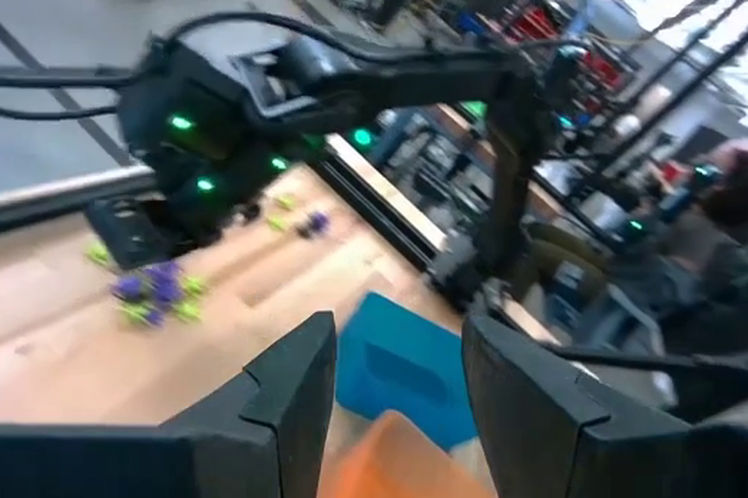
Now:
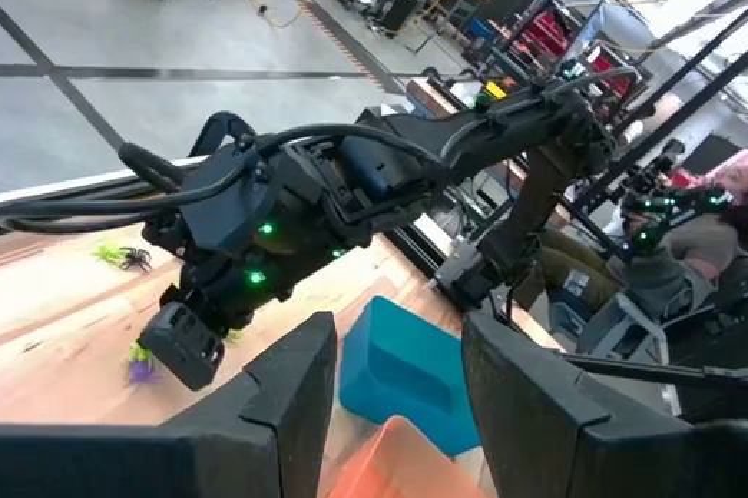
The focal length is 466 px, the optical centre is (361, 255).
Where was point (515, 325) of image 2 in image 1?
[508, 318]
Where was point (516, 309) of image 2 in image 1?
[509, 302]
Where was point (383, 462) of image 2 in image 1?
[379, 458]
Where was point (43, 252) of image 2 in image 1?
[35, 255]
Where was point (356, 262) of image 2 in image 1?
[349, 258]
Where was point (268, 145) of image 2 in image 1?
moved
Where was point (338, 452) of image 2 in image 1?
[335, 448]
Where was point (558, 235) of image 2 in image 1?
[550, 228]
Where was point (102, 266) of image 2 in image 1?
[92, 268]
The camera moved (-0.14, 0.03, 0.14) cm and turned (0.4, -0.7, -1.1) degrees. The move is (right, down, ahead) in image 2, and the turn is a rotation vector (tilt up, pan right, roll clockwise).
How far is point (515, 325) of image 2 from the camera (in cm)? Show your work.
Same point in image 1: (508, 318)
Lens distortion: small
With the camera's turn undone = (508, 318) rotated by (-0.4, 0.7, 1.1) degrees = (513, 324)
Shift in x = 513 - 515 = -2 px, too small to triangulate
Depth ≈ 83.4 cm
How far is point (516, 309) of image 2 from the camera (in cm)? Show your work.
Same point in image 1: (509, 302)
Lens distortion: small
With the camera's turn undone = (509, 302) rotated by (-0.4, 0.7, 1.1) degrees = (514, 308)
Shift in x = 514 - 516 = -2 px, too small to triangulate
Depth ≈ 89.5 cm
